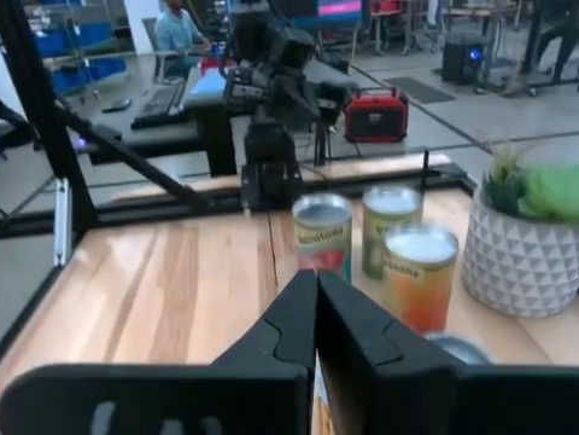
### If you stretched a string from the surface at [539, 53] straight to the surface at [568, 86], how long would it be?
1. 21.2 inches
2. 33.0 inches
1

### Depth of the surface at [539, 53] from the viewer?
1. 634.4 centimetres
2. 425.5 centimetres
2

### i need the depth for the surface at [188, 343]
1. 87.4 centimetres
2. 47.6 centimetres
2

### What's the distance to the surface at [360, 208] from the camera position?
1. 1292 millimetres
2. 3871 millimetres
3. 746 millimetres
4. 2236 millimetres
3

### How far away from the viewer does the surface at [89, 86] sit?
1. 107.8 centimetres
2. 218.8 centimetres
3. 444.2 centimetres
3

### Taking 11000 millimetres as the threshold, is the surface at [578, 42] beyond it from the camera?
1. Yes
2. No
2

